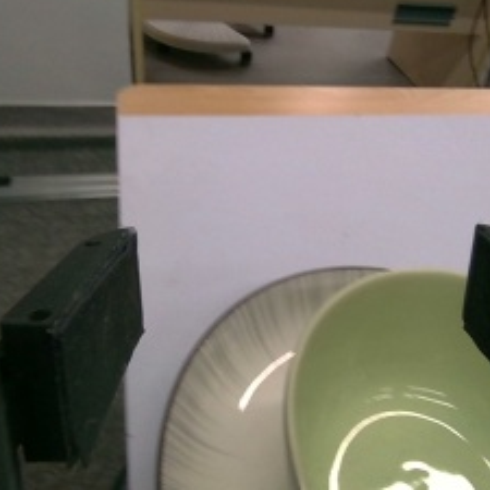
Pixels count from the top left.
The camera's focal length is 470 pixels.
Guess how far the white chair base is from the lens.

1.697 m

